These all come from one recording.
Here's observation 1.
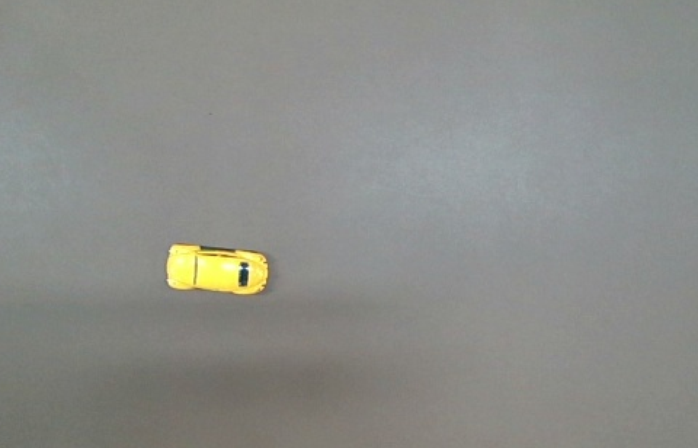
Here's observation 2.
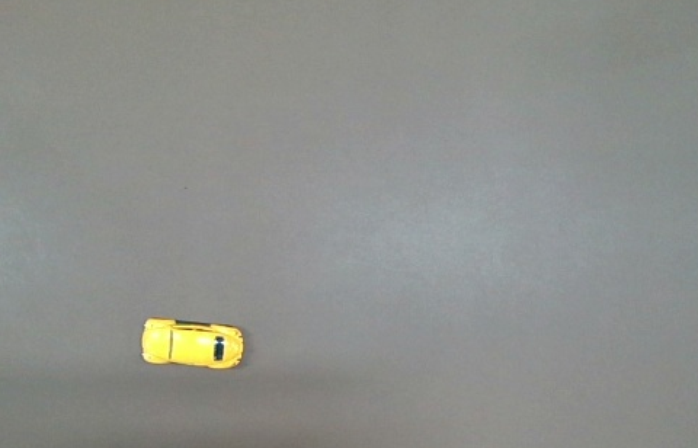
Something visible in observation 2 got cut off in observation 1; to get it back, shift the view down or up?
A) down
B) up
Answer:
B
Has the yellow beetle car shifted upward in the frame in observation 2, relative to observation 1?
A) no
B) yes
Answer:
A
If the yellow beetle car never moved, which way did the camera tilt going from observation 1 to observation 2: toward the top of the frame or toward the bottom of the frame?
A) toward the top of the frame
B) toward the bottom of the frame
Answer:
A
